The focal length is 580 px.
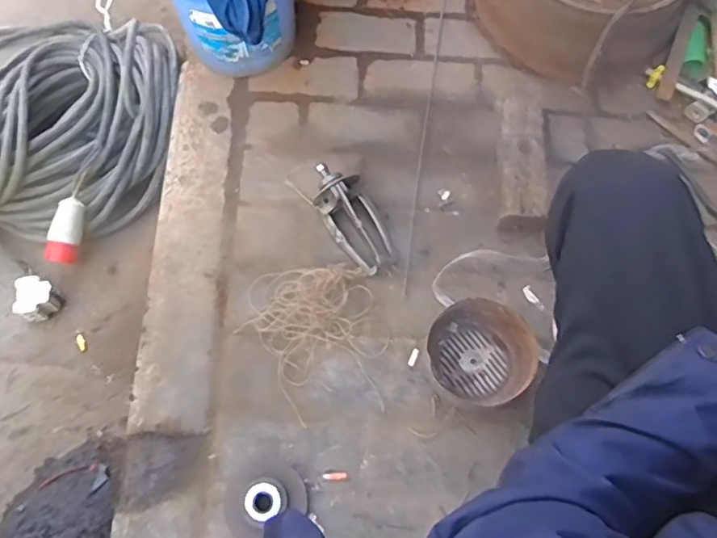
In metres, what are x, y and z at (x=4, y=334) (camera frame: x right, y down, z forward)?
(-0.735, 0.137, 1.195)

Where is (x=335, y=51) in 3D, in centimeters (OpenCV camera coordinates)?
(-5.1, -48.6, 128.5)

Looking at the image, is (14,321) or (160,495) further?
(14,321)

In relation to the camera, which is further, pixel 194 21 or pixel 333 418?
pixel 194 21

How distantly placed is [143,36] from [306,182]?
54.1 cm

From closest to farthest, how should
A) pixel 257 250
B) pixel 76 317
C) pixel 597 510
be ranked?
pixel 597 510, pixel 257 250, pixel 76 317

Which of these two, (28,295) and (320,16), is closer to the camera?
(28,295)

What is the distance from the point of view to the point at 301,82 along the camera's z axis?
1.244 metres

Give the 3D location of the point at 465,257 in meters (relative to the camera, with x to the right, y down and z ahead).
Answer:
(0.195, -0.021, 1.051)

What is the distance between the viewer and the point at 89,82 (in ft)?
4.380

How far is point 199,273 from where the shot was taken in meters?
1.040

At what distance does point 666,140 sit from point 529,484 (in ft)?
3.418

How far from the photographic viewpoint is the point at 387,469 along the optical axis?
93.0 cm

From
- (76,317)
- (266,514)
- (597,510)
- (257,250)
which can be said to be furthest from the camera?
(76,317)

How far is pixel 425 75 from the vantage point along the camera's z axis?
1.251m

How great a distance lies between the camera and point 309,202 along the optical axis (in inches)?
43.25

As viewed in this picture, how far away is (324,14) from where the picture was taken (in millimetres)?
1327

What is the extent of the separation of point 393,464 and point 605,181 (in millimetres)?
567

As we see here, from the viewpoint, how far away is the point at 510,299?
3.435 ft

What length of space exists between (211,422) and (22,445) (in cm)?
43.6

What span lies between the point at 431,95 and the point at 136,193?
0.669 meters

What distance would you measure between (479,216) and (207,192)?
532 mm

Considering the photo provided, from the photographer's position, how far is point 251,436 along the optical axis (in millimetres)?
952
